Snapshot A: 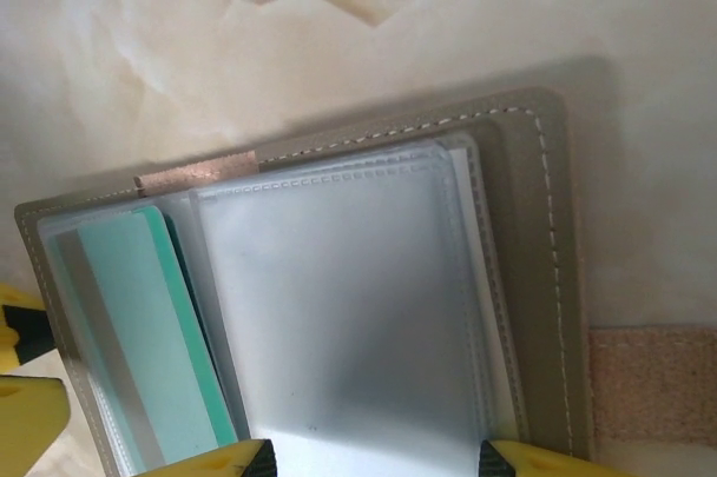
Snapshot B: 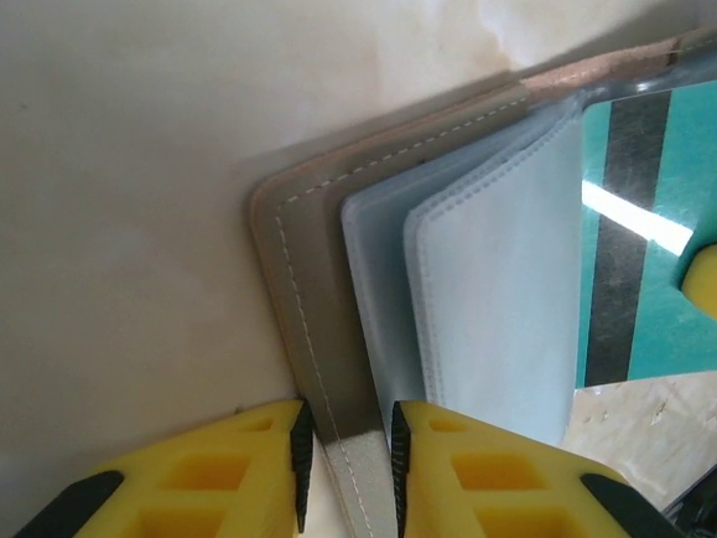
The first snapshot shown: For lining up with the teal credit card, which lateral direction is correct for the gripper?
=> left
